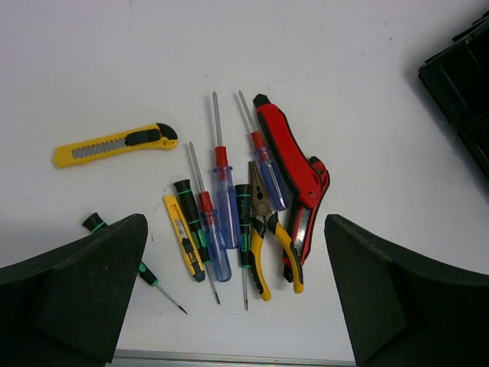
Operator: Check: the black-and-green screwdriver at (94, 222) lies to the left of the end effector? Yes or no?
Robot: yes
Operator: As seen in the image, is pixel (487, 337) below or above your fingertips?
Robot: below
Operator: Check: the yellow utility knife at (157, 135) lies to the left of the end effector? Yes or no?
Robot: yes
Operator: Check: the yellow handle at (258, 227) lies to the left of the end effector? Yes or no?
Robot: no
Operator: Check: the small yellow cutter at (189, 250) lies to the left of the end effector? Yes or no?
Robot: yes
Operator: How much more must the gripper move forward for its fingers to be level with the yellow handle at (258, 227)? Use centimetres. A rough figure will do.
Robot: approx. 10 cm
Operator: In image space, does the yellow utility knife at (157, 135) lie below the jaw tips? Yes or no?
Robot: no
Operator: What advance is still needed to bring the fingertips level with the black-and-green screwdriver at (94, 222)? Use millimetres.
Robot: approx. 78 mm
